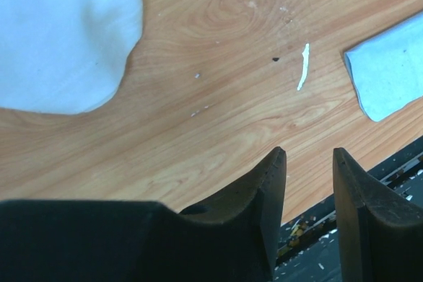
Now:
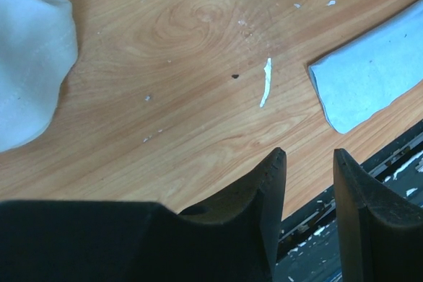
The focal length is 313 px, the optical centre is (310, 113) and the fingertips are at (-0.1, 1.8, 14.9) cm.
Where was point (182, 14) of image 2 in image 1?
[230, 0]
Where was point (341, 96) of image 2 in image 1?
[375, 84]
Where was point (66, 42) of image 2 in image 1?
[135, 18]
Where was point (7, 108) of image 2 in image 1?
[86, 72]
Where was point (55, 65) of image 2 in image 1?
[125, 39]
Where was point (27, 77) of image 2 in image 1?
[103, 46]
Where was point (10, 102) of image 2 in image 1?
[89, 67]
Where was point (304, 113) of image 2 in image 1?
[339, 99]
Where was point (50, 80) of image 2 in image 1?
[120, 52]
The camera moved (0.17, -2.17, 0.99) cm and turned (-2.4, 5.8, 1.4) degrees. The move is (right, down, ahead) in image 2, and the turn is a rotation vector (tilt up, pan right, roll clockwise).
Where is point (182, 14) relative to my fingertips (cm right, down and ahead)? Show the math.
Match in image 1: (230, 0)
Lens distortion: small
With the camera's turn undone = (230, 0) rotated by (2.4, -5.8, -1.4) degrees = (190, -17)
Shift in y = -17 − 14 = -31 px
Pixels from centre = -17 − 113 = -130 px
Depth = (focal length × move down − pixels from centre × move ahead) / shift = (313 × (-2.17) − (-130) × 0.99) / (-31) = (-679.21 − (-128.7)) / (-31) = -550.51 / (-31) = 17.8 cm
Right of the camera = (x − centre x) × depth / focal length = (182 − 310) × 17.8 / 313 = -7.3 cm
Down from the camera = (y − centre y) × depth / focal length = (14 − 113) × 17.8 / 313 = -5.6 cm
Offset = (right, down, depth) − fingertips = (-7.3, -5.6, 17.8) − (-0.1, 1.8, 14.9) = (-7.2, -7.4, 2.9) cm
Is that point where the fingertips would close? no
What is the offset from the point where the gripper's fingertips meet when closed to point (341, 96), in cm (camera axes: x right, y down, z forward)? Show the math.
Match in image 1: (375, 84)
Lens distortion: small
With the camera's turn undone = (375, 84) rotated by (2.4, -5.8, -1.4) degrees = (342, 70)
Shift in y = 70 − 96 = -26 px
Pixels from centre = 70 − 113 = -43 px
Depth = (focal length × move down − pixels from centre × move ahead) / shift = (313 × (-2.17) − (-43) × 0.99) / (-26) = (-679.21 − (-42.57)) / (-26) = -636.64 / (-26) = 24.5 cm
Right of the camera = (x − centre x) × depth / focal length = (341 − 310) × 24.5 / 313 = 2.4 cm
Down from the camera = (y − centre y) × depth / focal length = (96 − 113) × 24.5 / 313 = -1.3 cm
Offset = (right, down, depth) − fingertips = (2.4, -1.3, 24.5) − (-0.1, 1.8, 14.9) = (2.5, -3.1, 9.6) cm
Is that point where the fingertips would close? no
